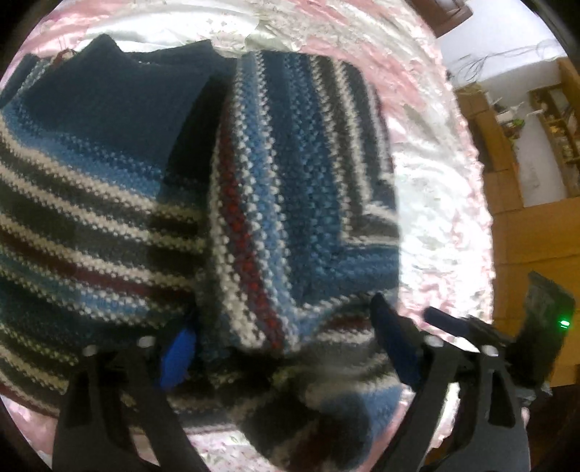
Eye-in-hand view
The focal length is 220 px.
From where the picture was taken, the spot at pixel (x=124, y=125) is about 0.095 meters away.
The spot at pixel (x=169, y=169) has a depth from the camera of 0.112 meters.
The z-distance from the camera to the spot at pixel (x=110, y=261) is 0.088 meters.
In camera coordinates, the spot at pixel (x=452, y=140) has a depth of 0.437 meters.
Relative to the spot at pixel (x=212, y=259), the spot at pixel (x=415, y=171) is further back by 0.194 meters.
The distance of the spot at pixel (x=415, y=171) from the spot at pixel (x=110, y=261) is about 0.368 meters.
